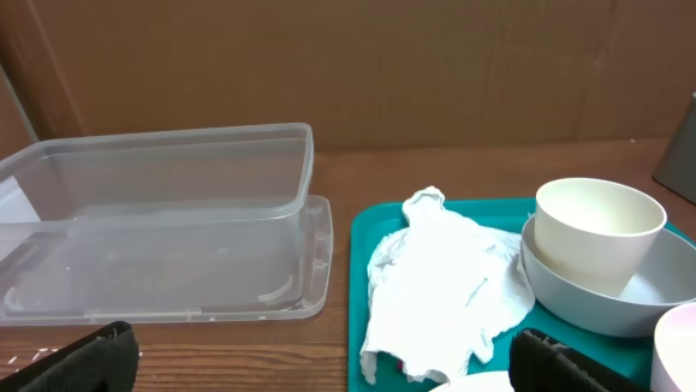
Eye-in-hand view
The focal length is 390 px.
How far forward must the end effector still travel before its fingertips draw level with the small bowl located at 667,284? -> 170 millimeters forward.
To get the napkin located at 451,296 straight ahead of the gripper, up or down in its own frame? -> Move the gripper down.
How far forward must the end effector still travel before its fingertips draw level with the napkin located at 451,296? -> 169 millimeters forward.
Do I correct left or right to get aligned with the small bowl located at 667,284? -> Pretty sure it's right.
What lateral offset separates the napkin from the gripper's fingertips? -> Close to 97 millimeters to the right.
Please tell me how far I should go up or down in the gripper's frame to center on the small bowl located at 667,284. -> You'd move 112 millimeters down.
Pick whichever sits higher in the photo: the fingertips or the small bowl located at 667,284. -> The small bowl located at 667,284 is higher in the photo.
